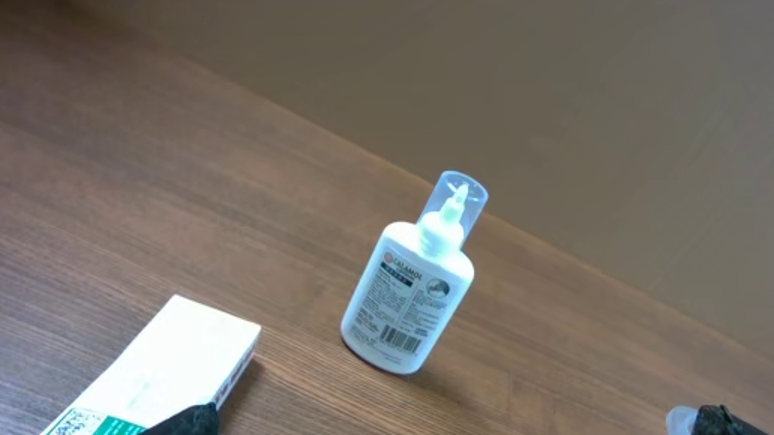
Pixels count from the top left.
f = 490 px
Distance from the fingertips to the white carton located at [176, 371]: 19.4cm.
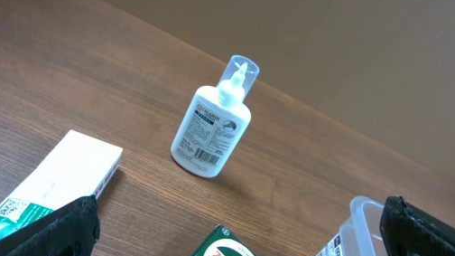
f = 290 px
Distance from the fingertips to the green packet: 16.7cm.
